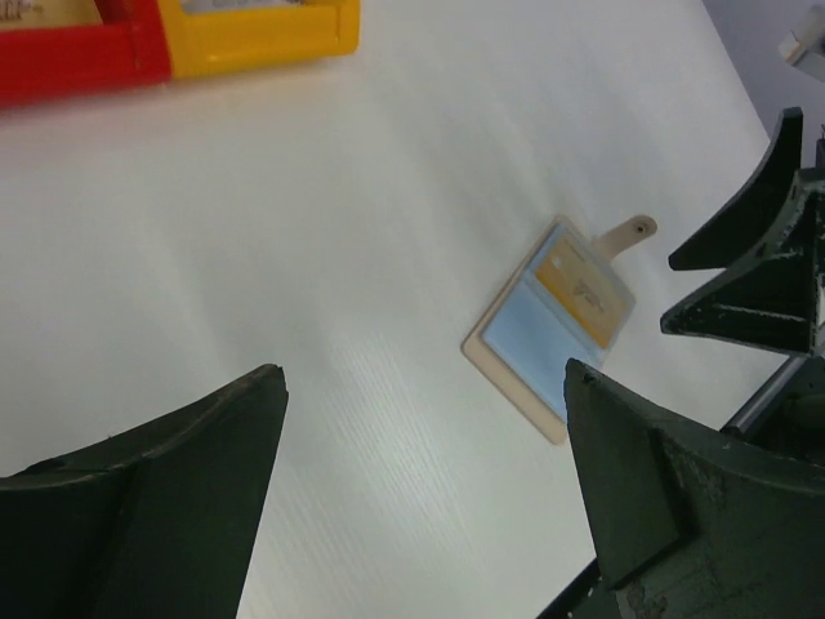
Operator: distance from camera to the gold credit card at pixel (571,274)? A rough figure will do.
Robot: 399 mm
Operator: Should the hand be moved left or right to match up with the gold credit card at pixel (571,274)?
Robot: right
